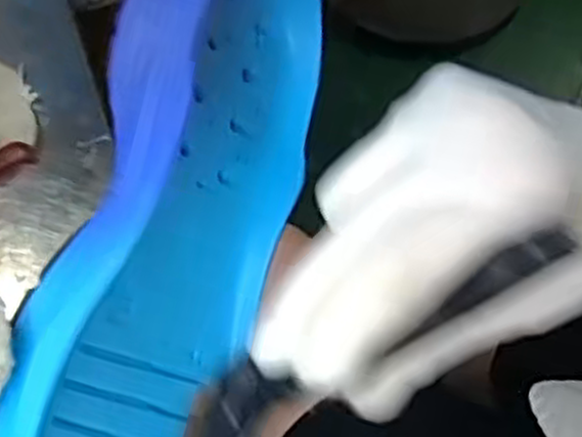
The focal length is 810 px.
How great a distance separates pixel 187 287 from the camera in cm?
29.6

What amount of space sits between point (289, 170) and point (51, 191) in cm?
30.3

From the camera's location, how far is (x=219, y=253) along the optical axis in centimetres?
31.0

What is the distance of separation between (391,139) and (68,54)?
0.441 metres

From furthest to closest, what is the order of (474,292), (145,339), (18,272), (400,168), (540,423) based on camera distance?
(18,272), (540,423), (145,339), (400,168), (474,292)

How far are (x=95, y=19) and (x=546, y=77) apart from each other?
1181 mm

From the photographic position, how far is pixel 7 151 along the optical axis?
570mm

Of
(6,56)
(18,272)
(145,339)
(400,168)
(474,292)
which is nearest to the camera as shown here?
(474,292)

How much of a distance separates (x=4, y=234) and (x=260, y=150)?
303mm

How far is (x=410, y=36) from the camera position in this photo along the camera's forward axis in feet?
5.129

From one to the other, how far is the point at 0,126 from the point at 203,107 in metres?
0.352

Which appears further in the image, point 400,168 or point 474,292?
point 400,168

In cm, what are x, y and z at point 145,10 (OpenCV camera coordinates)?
(-5.1, -7.2, 27.9)

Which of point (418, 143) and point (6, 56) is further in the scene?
point (6, 56)

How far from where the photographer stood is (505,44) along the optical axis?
5.621ft

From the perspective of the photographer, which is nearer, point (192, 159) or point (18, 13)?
point (192, 159)

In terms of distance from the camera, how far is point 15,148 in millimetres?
572

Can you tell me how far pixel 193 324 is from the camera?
300 mm

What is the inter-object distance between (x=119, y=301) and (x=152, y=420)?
47mm

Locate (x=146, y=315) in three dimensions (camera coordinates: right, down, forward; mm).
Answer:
(-51, 34, 277)

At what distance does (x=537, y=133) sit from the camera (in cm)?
24.1

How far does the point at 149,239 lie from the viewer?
0.270 m

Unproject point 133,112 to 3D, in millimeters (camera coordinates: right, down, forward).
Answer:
(-54, -36, 273)
